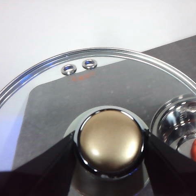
Q1. Give the depth of the surface at (38, 133) relative to the camera. Give it in millimeters. No need to be exact.
A1. about 678 mm

Q2. Compute the depth of the surface at (4, 138) in camera coordinates. Give it in millimeters. No need to be exact.
A2. about 742 mm

Q3. From the viewpoint of this shot, is the surface at (24, 137) under 360 mm away?
A3. no

Q4. how far away is the surface at (85, 172) from the camera in this shot
Give it in millimeters. No need to be exact.
A4. about 112 mm

Q5. what depth is the surface at (50, 125) at
Give it in millimeters. No need to be exact.
A5. about 684 mm

